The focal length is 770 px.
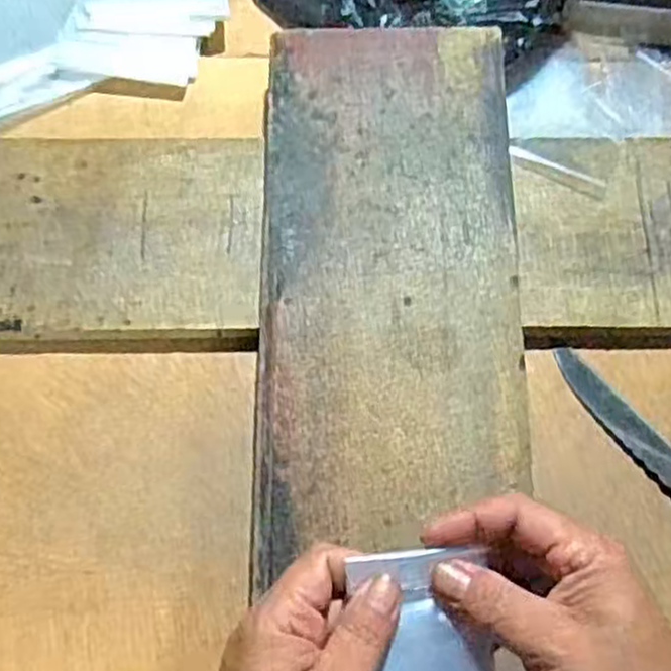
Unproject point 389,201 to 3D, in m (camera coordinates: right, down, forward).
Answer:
(0.040, -0.098, 0.560)

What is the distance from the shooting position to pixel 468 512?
348 millimetres

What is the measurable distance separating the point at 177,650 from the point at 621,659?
0.984 feet

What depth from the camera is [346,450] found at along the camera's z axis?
1.666 ft

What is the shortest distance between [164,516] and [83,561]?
6.0 cm

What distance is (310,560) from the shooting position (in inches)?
13.38

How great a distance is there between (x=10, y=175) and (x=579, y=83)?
18.80 inches

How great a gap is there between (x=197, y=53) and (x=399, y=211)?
0.25 m

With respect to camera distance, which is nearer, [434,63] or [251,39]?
[434,63]

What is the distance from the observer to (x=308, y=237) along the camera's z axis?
55.0 centimetres

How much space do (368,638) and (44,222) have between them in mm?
412

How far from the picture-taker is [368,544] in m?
0.49

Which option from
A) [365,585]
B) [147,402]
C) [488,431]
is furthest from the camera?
[147,402]

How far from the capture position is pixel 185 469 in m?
0.54

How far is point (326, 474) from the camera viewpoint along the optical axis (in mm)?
503

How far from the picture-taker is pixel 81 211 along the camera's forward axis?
1.944ft

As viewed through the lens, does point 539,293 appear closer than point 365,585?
No

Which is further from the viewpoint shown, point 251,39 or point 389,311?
point 251,39

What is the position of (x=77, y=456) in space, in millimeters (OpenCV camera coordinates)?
(-182, 86, 546)

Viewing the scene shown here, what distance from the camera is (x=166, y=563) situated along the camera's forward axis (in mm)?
520

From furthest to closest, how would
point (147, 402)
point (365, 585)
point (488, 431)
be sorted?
point (147, 402) > point (488, 431) > point (365, 585)

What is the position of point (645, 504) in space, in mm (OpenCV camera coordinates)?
(216, 117, 531)

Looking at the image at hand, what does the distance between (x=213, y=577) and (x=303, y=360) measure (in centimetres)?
15.6
